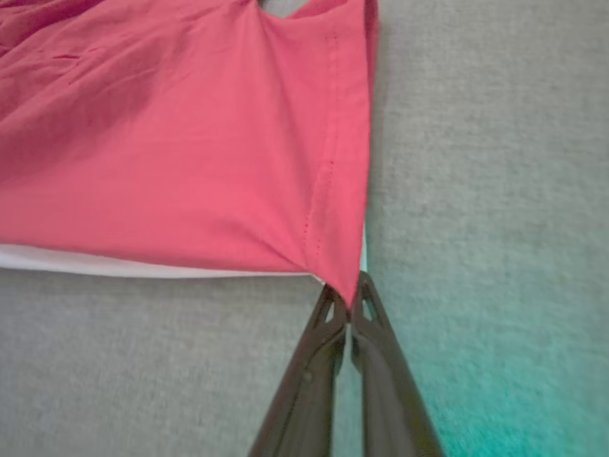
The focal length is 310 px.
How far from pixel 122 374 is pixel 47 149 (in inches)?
5.50

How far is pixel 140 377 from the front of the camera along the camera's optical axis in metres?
0.144

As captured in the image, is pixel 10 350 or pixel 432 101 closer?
pixel 432 101

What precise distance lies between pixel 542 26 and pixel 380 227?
0.387 ft

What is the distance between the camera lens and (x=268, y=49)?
0.164 metres

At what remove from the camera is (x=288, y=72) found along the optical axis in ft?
0.508

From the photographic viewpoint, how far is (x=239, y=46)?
0.176m

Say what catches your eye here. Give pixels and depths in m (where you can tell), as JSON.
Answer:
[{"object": "red cloth", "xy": [158, 146], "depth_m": 0.176}, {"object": "stitched hem", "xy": [323, 191]}]

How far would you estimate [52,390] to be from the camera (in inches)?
6.36

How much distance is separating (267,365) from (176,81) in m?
0.161

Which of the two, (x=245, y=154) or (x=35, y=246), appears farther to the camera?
(x=35, y=246)

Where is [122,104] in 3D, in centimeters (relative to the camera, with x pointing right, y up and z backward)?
(-10.1, 6.9, -19.2)

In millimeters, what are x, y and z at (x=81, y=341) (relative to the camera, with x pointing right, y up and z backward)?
(-112, -57, -165)

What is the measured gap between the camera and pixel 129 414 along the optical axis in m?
0.139

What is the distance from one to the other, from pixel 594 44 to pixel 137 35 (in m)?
0.234

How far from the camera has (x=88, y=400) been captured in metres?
0.151

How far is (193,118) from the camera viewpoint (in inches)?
6.87

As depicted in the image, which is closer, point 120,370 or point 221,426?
point 221,426
